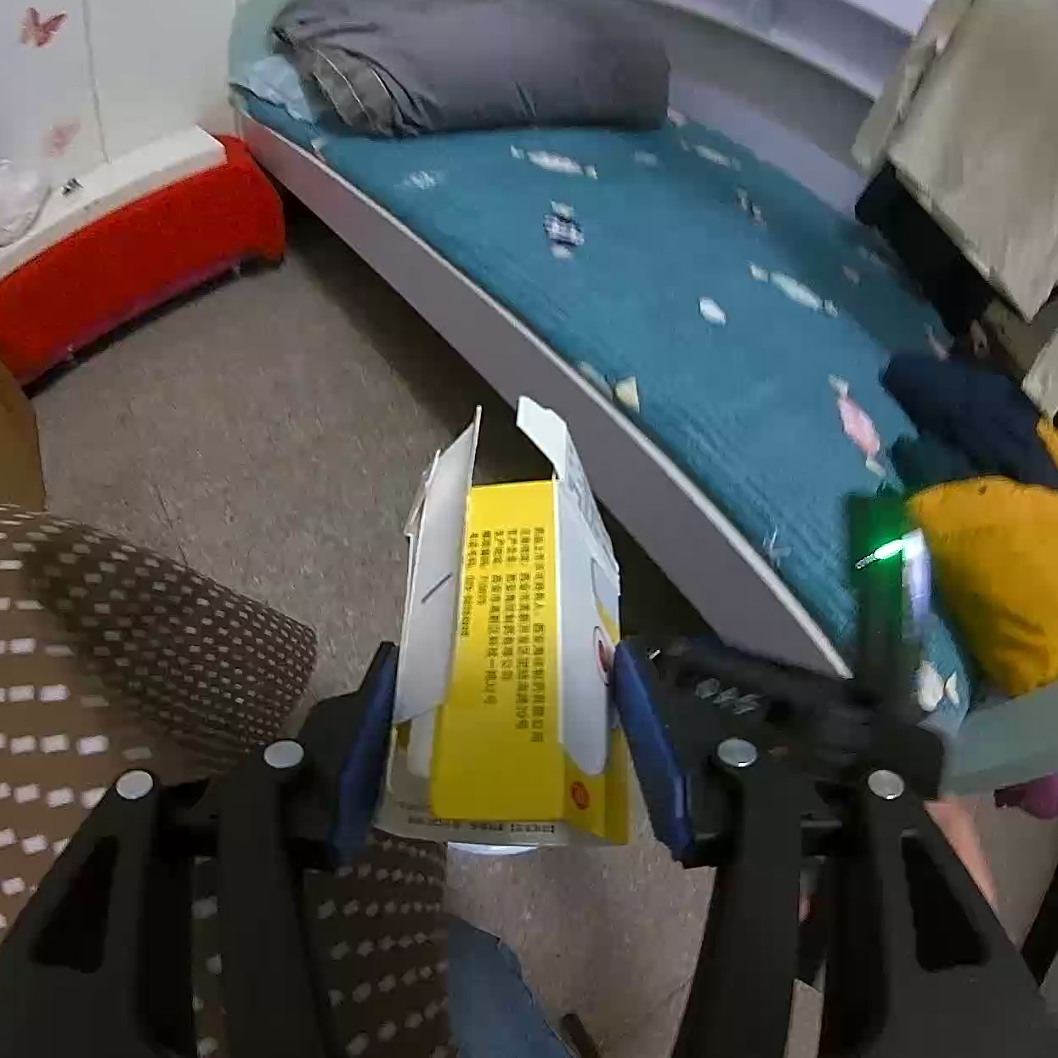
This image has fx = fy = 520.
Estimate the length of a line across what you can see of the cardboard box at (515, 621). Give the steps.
Actual size ≈ 5.0 cm
Opposite edges: (404, 621), (618, 621)
Apparent size = 618 - 404 = 214 px
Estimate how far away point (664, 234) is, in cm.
73.5
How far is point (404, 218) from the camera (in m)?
0.679
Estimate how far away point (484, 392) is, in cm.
105.9
